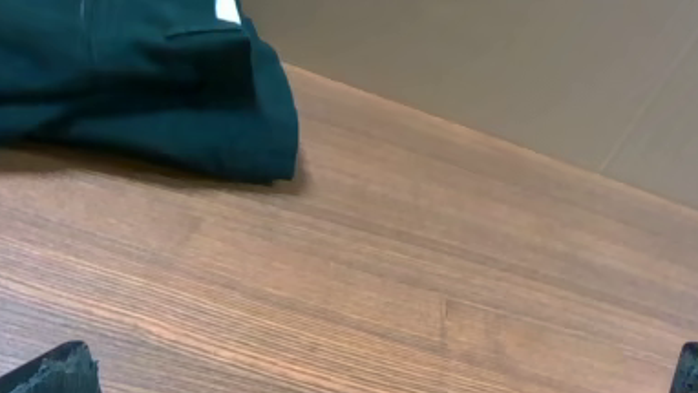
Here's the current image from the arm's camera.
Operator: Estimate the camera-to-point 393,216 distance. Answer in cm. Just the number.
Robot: 45
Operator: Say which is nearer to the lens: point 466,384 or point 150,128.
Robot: point 466,384
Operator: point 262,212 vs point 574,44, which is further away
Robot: point 574,44
